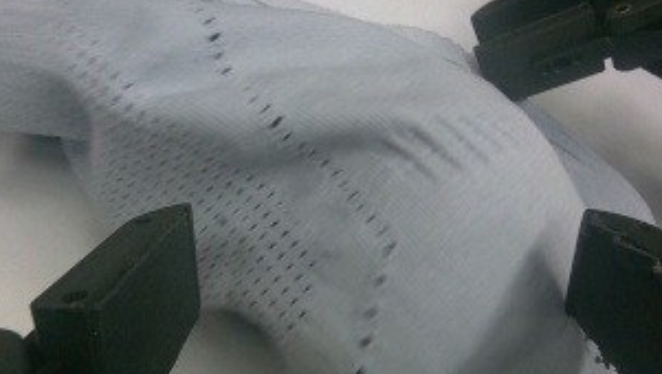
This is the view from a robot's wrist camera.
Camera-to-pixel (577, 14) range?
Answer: Close to 16.8 cm.
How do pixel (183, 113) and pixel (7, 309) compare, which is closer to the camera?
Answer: Pretty sure it's pixel (183, 113).
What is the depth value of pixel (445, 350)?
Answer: 8.9 cm.
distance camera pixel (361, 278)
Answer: 9.5 cm.
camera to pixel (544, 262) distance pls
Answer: I'd say 9.7 cm.
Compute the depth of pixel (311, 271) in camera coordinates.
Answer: Roughly 10.0 cm.
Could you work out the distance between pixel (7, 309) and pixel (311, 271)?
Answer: Roughly 10.3 cm.
